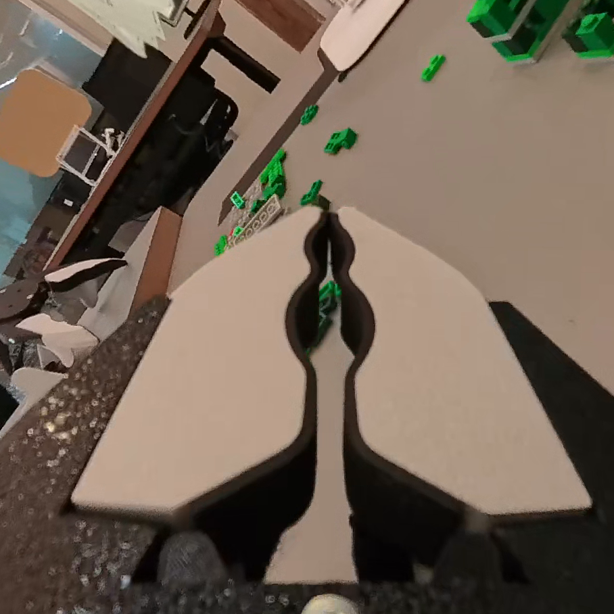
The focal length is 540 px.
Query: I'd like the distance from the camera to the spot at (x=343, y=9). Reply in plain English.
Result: The spot at (x=343, y=9) appears at a camera distance of 51.4 centimeters.
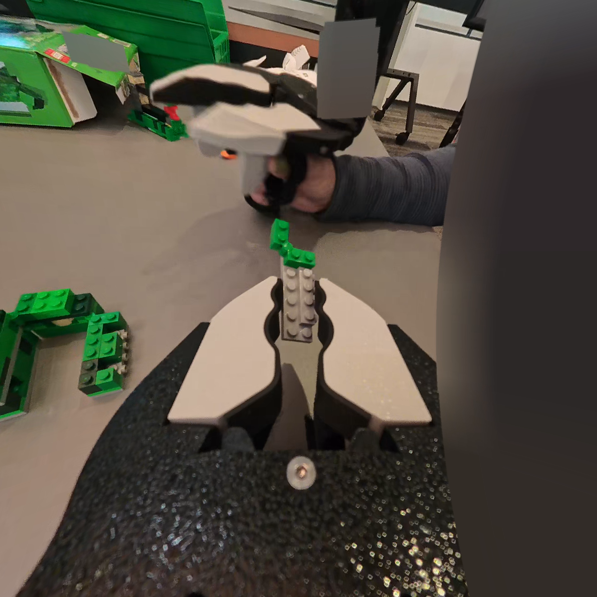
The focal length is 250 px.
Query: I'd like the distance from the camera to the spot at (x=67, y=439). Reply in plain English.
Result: The spot at (x=67, y=439) appears at a camera distance of 13.1 centimeters.
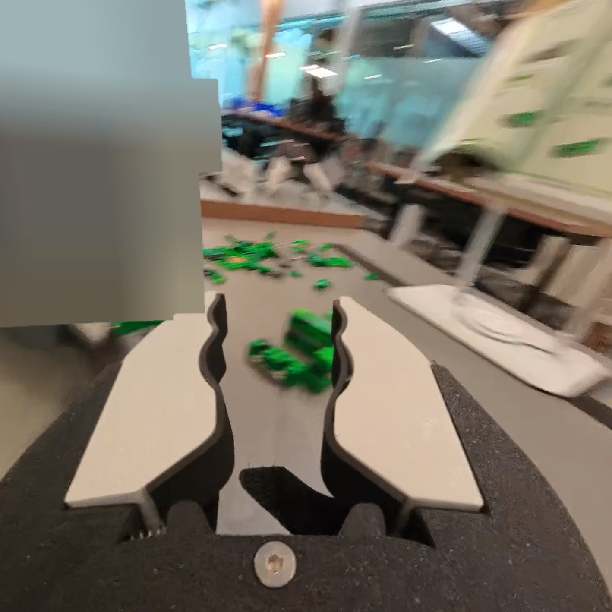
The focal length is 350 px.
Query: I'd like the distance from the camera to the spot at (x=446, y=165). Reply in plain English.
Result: The spot at (x=446, y=165) appears at a camera distance of 46.9 centimeters.
